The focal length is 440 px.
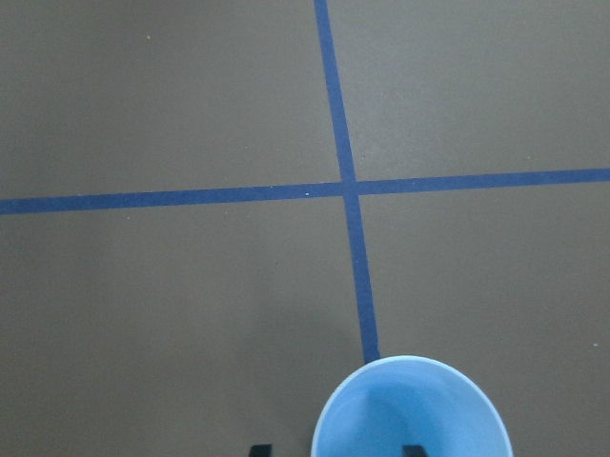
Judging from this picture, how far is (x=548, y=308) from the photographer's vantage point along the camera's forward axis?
275 mm

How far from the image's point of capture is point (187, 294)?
26.2cm

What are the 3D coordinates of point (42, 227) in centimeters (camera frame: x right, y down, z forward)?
(-16.0, -0.2, 26.9)

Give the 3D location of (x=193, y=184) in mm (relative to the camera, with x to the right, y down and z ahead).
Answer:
(-72, -30, 286)

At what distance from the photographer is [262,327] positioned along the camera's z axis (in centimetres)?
25.9

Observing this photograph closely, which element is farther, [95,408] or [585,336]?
[585,336]

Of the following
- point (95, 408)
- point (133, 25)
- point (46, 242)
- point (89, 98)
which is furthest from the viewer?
point (133, 25)

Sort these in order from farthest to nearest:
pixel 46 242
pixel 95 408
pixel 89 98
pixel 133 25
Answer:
pixel 133 25 > pixel 89 98 > pixel 46 242 > pixel 95 408

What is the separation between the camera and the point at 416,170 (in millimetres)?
301

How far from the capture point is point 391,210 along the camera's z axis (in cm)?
29.0

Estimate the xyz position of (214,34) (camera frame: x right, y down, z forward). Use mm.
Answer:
(-67, -145, 327)

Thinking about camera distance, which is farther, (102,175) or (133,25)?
(133,25)

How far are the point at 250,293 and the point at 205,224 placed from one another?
0.053 meters

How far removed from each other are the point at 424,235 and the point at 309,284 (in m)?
0.082

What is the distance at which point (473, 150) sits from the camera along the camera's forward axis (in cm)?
31.0

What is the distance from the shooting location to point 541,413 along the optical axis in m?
0.254

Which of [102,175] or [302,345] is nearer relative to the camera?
[302,345]

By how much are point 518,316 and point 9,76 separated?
0.372 metres

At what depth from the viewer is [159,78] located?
31.1 cm

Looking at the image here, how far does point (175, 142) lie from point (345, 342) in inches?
6.68

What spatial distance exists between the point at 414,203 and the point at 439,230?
0.024 m

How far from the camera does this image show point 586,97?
1.092 ft

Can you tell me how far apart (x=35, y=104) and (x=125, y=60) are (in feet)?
0.219
